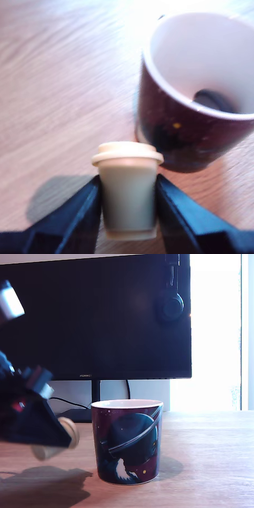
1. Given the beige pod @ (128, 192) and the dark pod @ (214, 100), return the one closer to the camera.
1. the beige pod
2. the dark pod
1
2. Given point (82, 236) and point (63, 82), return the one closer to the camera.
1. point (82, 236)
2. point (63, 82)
1
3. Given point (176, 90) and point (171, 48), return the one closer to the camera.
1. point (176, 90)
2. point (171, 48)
2
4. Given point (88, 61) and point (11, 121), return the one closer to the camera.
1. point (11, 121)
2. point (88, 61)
1
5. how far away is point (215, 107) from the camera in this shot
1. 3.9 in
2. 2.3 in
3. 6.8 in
3
